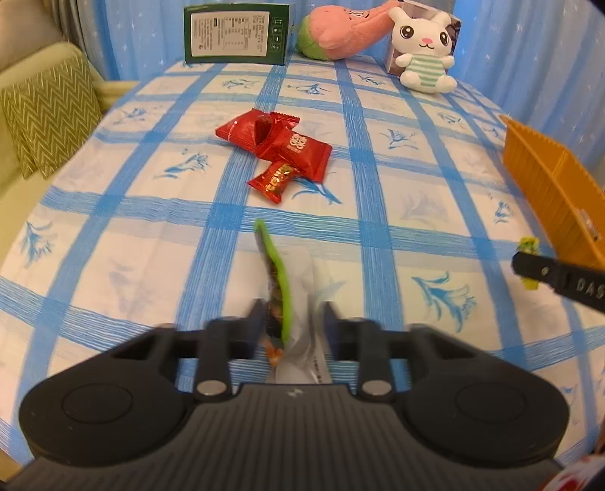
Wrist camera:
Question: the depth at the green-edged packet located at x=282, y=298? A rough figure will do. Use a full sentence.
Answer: The green-edged packet located at x=282, y=298 has a depth from the camera of 14 cm.

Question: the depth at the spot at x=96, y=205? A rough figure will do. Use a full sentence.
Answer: The spot at x=96, y=205 has a depth from the camera of 21 cm.

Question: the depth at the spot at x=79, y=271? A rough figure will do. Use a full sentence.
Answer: The spot at x=79, y=271 has a depth from the camera of 17 cm.

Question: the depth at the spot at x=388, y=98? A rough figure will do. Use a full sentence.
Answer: The spot at x=388, y=98 has a depth from the camera of 40 cm.

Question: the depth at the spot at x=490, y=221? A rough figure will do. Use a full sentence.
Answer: The spot at x=490, y=221 has a depth from the camera of 25 cm.

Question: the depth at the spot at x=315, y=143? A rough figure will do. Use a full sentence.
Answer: The spot at x=315, y=143 has a depth from the camera of 25 cm.

